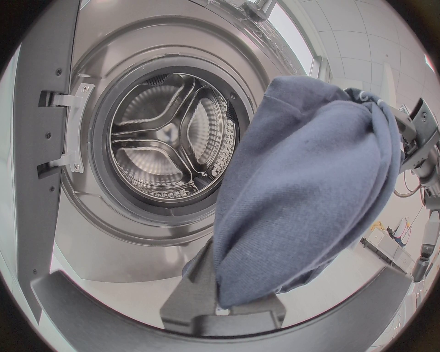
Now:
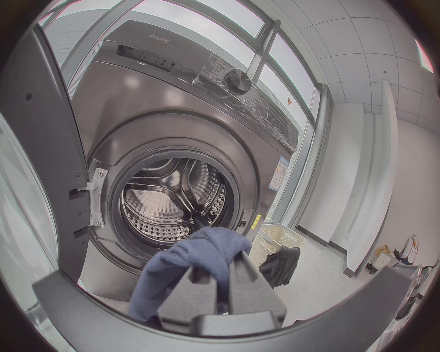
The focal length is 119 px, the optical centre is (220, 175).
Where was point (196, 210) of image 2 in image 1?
[197, 170]
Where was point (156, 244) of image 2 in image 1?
[155, 201]
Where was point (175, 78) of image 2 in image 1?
out of view
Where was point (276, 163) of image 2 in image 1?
hidden
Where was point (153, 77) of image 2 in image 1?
out of view
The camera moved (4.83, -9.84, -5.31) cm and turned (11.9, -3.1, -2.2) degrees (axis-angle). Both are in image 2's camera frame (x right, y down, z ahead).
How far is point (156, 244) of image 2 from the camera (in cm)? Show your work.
Match in image 1: (155, 201)
Lens distortion: too large to triangulate
Depth ≈ 30.3 cm
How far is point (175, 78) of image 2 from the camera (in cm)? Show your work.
Match in image 1: out of view, so can't triangulate
Depth ≈ 17.0 cm
